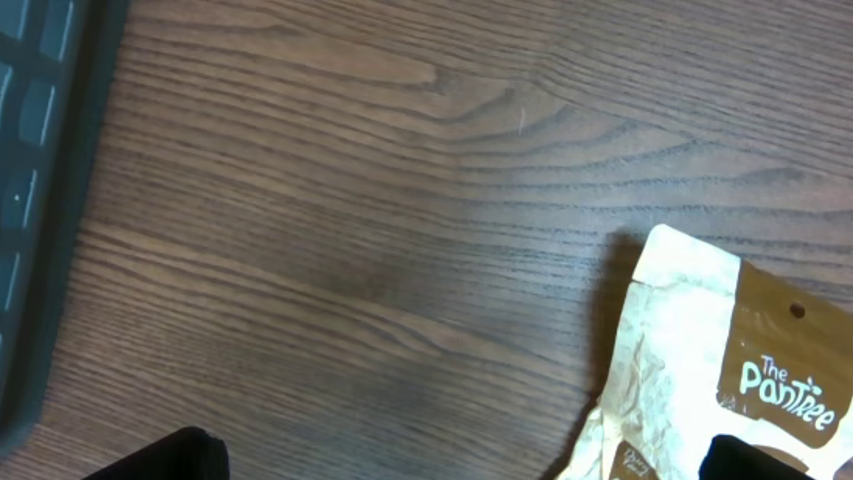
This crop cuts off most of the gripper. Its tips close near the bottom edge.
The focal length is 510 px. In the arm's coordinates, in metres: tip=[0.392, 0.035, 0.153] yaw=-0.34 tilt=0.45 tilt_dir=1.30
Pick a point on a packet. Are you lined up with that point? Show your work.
Packet: at (746, 362)
Going straight down, the gripper lands at: (465, 344)
Offset right in the picture ≈ 0.115 m
Offset up in the picture ≈ 0.001 m
Picture right, in the arm's axes = (cos(yaw), sin(yaw)) = (cos(-0.34), sin(-0.34)) = (0.943, -0.333)
Picture up, in the arm's axes = (-sin(yaw), cos(yaw)) = (0.333, 0.943)
Move = offset right * picture right + offset up * picture up = 0.115 * (0.943, -0.333) + 0.001 * (0.333, 0.943) = (0.109, -0.037) m
New position = tip + move = (0.392, 0.035) + (0.109, -0.037) = (0.501, -0.002) m
Distance to move = sqrt(0.109^2 + (-0.037)^2) = 0.115 m
Lined up (within 0.02 m)? 0.115 >= 0.02, so no
